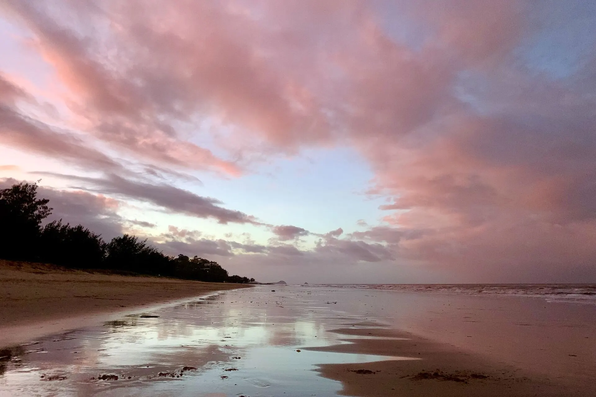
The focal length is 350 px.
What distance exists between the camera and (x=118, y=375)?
4832 millimetres

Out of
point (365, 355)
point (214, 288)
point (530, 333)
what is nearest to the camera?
point (365, 355)

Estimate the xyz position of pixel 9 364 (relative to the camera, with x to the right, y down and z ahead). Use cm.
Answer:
(-420, 242, 506)

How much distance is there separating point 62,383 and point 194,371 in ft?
5.41

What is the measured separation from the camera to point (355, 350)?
24.9ft

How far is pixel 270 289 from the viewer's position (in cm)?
6169

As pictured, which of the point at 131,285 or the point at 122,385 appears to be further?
the point at 131,285

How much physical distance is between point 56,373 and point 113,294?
1713 centimetres

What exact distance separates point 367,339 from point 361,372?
3.53 m

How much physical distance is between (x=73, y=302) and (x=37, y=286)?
5860 millimetres

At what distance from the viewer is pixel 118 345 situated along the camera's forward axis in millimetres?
6754

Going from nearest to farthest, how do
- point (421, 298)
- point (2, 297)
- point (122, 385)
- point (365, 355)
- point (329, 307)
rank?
1. point (122, 385)
2. point (365, 355)
3. point (2, 297)
4. point (329, 307)
5. point (421, 298)

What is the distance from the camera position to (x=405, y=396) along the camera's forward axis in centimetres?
445

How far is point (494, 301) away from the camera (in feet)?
85.5

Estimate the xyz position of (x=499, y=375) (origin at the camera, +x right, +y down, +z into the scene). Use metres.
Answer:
(3.23, 2.85, 5.59)

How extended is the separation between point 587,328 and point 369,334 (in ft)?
24.7

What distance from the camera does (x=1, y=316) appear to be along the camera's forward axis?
920 cm

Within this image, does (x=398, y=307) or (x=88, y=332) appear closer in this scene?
(x=88, y=332)

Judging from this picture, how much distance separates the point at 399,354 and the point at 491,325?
250 inches

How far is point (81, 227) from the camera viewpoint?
167ft

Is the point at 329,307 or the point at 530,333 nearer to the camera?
the point at 530,333

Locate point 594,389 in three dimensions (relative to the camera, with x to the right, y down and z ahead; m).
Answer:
(4.21, 2.71, 4.94)

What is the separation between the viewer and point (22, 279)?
19891 mm
